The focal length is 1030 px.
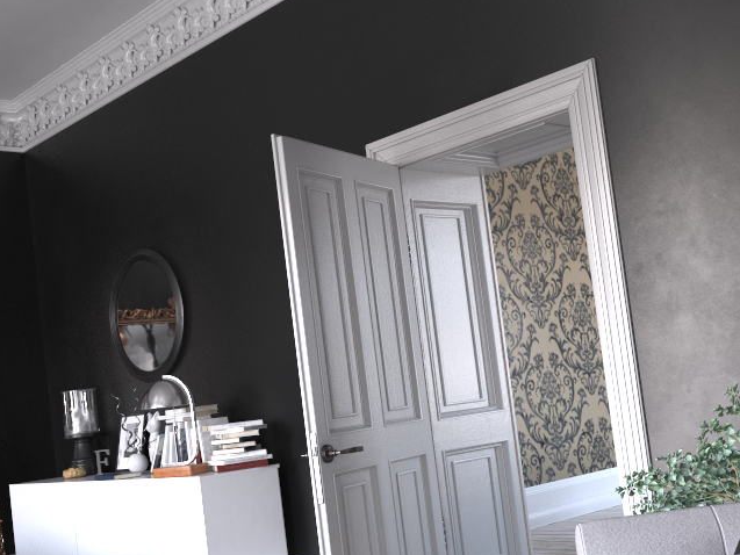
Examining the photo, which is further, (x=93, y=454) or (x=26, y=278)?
(x=26, y=278)

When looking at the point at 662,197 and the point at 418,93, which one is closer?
the point at 662,197

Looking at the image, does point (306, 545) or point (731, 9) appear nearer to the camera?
point (731, 9)

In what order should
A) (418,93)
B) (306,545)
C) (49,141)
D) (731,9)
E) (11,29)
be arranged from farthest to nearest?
(49,141), (11,29), (306,545), (418,93), (731,9)

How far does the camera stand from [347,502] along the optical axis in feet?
14.6

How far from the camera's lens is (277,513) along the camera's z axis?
5851mm

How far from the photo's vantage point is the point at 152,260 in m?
6.91

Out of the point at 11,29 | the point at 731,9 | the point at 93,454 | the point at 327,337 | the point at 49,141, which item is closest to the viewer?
the point at 731,9

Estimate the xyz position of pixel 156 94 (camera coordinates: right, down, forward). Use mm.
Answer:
(-1441, -1232, 6941)

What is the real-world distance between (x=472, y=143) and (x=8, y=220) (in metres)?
4.57

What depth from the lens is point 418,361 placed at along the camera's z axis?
17.1ft

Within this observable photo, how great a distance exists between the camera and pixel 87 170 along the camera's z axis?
7.60 metres

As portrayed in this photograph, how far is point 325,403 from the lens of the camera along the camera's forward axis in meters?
4.40

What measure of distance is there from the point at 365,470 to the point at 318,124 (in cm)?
210

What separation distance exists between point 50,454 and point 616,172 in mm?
5379

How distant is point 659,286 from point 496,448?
5.48 feet

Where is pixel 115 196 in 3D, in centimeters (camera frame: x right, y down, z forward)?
(-183, -58, 733)

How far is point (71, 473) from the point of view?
7001 mm

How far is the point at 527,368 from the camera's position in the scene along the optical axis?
8696 mm

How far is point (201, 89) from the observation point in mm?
6573

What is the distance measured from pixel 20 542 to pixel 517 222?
4780 mm

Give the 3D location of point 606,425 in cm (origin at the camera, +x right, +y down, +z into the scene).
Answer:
(212, 133, 937)

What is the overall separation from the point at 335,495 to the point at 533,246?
5072 mm
